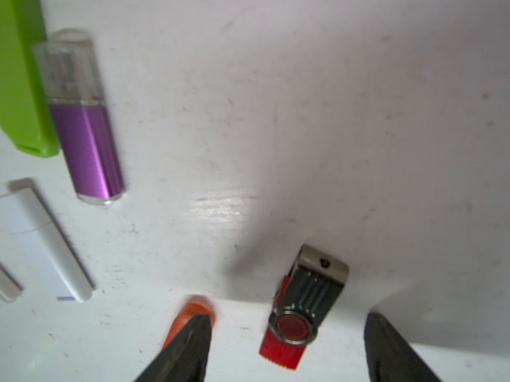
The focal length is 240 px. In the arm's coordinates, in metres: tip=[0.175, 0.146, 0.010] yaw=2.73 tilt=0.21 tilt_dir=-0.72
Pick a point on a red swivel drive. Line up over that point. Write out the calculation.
Red swivel drive: pixel (304, 303)
Spot straight below the gripper: (281, 329)
Offset right in the picture ~ 0.008 m
Offset up in the picture ~ 0.016 m
Picture right, in the arm's axes = (cos(yaw), sin(yaw)) = (cos(2.73), sin(2.73)) = (-0.916, 0.400)
Picture up, in the arm's axes = (-sin(yaw), cos(yaw)) = (-0.400, -0.916)
Move = offset right * picture right + offset up * picture up = 0.008 * (-0.916, 0.400) + 0.016 * (-0.400, -0.916) = (-0.014, -0.011) m
Target = tip + move = (0.175, 0.146) + (-0.014, -0.011) = (0.161, 0.135) m
Length of the move = sqrt((-0.014)**2 + (-0.011)**2) = 0.018 m
Lined up to begin with (within 0.02 m)? 0.018 < 0.02, so yes
